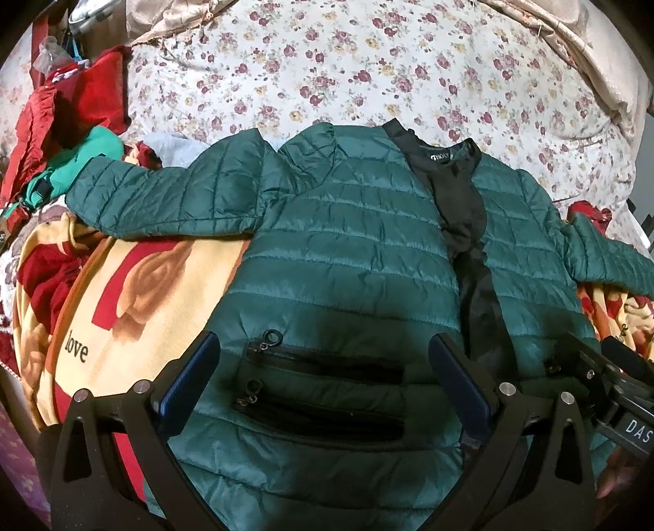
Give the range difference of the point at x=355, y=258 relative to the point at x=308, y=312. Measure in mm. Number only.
41
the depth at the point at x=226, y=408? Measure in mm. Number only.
139
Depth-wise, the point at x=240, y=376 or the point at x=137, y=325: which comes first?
point at x=240, y=376
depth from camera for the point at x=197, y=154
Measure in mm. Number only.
371
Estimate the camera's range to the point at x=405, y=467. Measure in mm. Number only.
112
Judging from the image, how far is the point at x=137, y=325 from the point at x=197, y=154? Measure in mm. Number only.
314
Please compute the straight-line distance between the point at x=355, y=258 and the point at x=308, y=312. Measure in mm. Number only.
73
